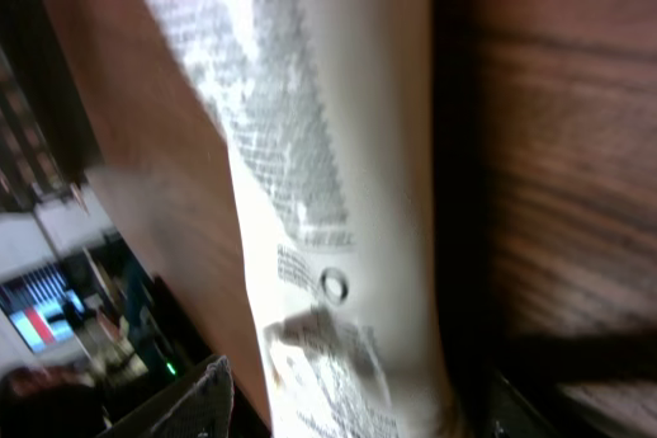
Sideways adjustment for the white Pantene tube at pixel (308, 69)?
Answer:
0.7 centimeters to the left.
